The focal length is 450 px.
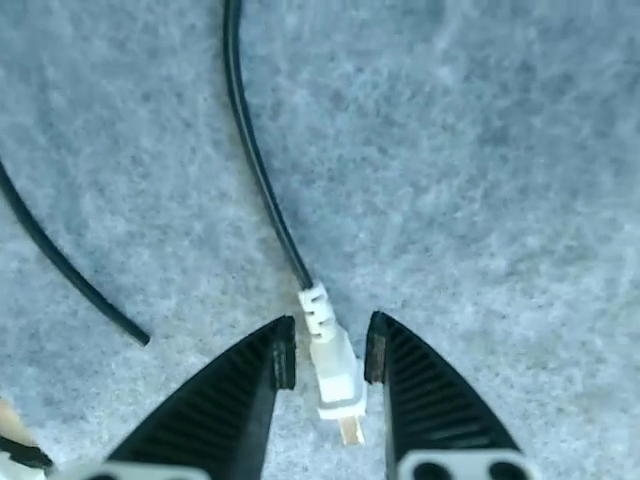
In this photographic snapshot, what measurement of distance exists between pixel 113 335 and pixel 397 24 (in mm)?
137

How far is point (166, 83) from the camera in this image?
0.372ft

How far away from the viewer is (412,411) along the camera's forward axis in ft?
0.298

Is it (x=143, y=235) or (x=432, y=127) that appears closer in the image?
(x=432, y=127)

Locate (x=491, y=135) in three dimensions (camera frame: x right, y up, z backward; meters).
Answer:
(0.039, 0.026, -0.111)

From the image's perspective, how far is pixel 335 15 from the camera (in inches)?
3.99

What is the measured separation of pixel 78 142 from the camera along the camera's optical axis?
0.124m

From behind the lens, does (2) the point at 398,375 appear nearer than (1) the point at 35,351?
Yes

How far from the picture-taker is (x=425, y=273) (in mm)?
133

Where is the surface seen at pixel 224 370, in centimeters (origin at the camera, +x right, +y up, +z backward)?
(-2.4, -2.9, -10.2)

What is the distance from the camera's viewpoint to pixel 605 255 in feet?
0.404

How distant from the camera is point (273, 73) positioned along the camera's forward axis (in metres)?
0.109

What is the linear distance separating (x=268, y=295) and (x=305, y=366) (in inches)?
1.28

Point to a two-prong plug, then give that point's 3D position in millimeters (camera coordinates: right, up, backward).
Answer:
(335, 375), at (1, -40, -133)

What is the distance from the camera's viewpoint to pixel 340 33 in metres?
0.103

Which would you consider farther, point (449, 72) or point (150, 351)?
point (150, 351)

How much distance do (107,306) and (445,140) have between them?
119mm
